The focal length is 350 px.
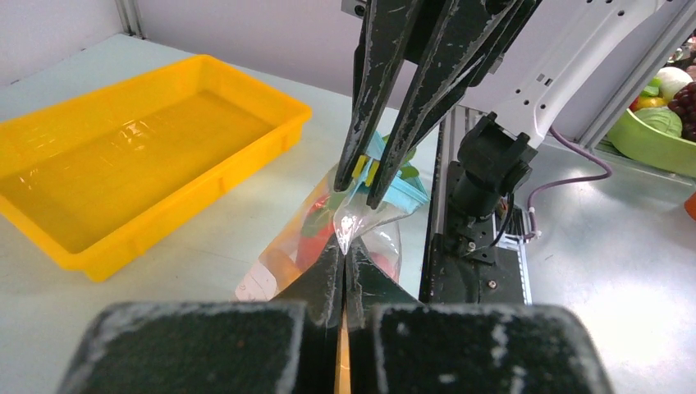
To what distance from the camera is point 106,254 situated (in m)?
0.35

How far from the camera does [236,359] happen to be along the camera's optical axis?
0.102 ft

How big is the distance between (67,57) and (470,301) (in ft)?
2.67

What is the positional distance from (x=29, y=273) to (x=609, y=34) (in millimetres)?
654

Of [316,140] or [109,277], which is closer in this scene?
[109,277]

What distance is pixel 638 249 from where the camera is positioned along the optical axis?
0.54m

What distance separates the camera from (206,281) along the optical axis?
0.39 metres

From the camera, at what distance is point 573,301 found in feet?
1.48

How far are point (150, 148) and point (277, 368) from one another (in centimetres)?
57.1

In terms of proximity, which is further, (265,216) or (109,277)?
(265,216)

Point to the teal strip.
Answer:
(396,187)

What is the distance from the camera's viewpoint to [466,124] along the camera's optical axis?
0.71m

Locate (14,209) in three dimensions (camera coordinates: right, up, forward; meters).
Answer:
(-0.335, -0.012, 0.348)

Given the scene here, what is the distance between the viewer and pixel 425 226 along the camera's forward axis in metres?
0.50

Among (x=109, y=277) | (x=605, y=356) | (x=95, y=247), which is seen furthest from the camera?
(x=605, y=356)

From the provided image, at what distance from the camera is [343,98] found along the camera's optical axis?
2.319 feet

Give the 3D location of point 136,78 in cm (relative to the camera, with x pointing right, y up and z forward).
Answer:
(-32.6, 18.2, 53.4)

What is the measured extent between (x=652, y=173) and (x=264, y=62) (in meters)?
0.84
